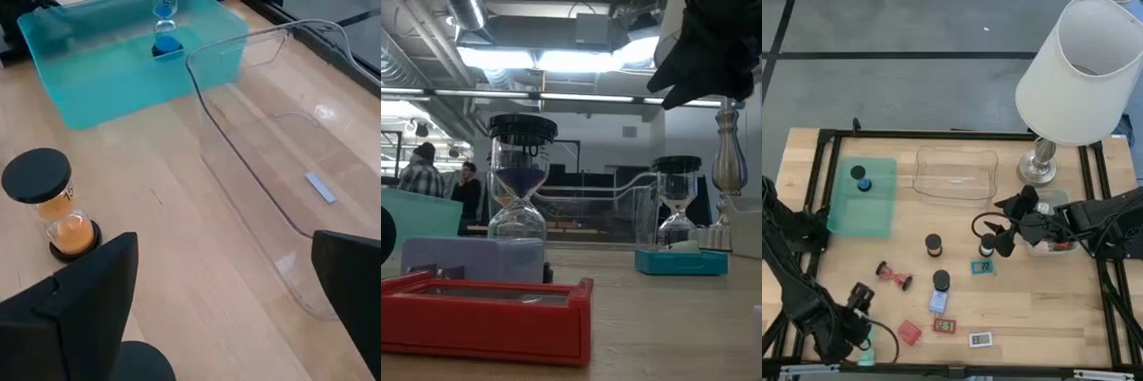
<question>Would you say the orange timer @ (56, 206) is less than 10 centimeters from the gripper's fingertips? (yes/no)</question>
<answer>no</answer>
